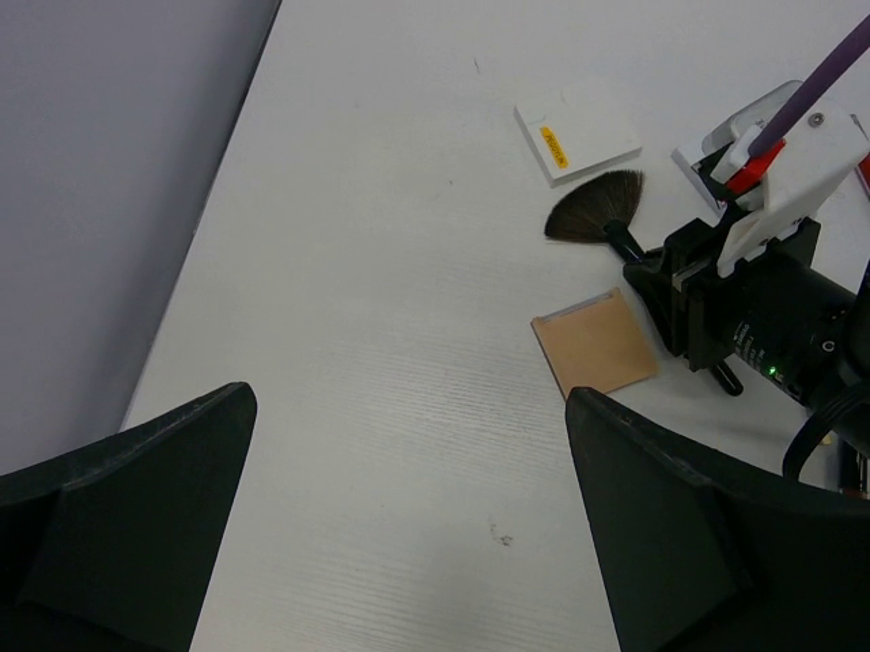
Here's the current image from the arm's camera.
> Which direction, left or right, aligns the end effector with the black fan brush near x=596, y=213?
Right, no doubt.
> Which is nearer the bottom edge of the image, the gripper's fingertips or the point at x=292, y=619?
The point at x=292, y=619 is nearer the bottom of the image than the gripper's fingertips.
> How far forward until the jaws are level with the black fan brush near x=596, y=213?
24.0 cm or so.
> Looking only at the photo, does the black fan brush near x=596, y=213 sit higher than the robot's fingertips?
Yes.
